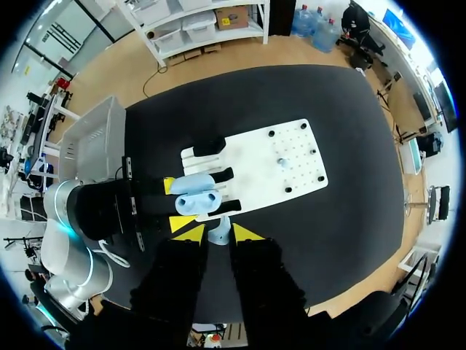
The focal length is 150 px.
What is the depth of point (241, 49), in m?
1.224
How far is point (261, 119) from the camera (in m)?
0.323
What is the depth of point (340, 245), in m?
0.253
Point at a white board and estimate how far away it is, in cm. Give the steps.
Position in the image: (261, 181)
Edge pixels: (244, 133), (265, 206)
Size in the image = √((265 - 244)² + (206 - 133)²) = 76 px
Physical size ≈ 15.7 cm
Depth = focal length · physical size / size in the image = 150 · 15.7 / 76 = 31.0 cm
